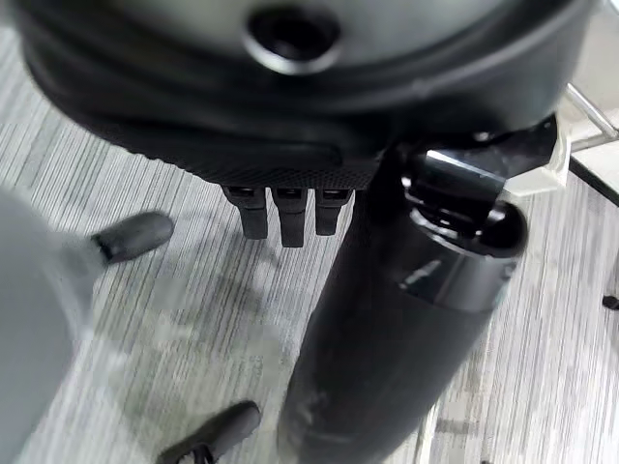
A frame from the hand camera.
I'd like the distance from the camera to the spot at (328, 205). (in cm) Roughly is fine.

About 14 centimeters.

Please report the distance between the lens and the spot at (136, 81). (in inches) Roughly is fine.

Its depth is about 2 inches.

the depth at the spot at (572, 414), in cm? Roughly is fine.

I'd estimate 112 centimeters.

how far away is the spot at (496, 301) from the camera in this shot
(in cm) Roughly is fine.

Close to 6 centimeters.

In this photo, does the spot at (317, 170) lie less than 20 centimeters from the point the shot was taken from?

yes

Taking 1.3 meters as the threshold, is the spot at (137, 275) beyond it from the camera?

no

